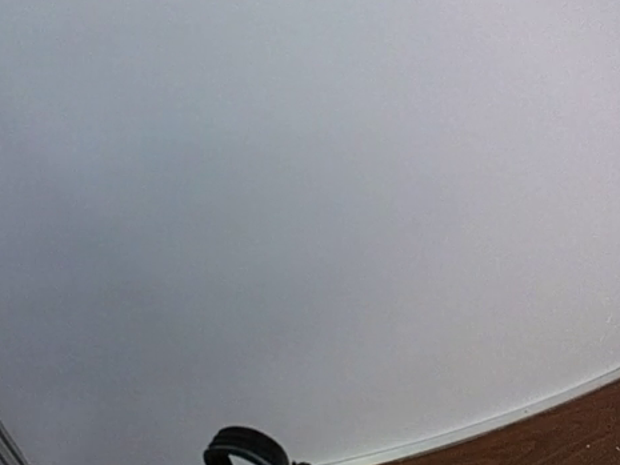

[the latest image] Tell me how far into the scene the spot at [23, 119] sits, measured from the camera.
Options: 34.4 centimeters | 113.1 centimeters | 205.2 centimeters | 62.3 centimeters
34.4 centimeters

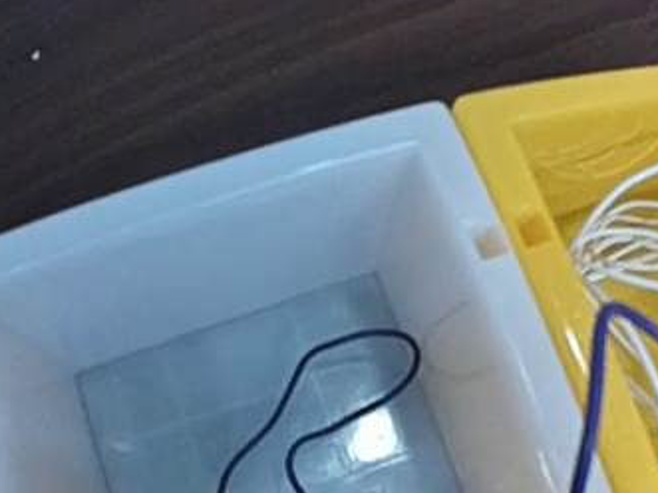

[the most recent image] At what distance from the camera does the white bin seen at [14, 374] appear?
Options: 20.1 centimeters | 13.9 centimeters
13.9 centimeters

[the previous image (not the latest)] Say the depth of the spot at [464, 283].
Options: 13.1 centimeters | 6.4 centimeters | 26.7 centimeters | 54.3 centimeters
54.3 centimeters

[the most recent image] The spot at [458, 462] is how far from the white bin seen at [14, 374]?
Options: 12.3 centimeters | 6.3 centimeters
12.3 centimeters

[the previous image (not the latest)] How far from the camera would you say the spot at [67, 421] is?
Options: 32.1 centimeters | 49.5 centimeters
49.5 centimeters

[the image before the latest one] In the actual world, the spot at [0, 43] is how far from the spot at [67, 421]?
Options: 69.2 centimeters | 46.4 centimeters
46.4 centimeters

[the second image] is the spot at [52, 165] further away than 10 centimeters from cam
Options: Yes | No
Yes

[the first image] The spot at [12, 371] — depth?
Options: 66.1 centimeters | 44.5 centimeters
44.5 centimeters

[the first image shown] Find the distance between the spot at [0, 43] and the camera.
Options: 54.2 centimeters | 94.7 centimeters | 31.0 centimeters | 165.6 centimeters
31.0 centimeters

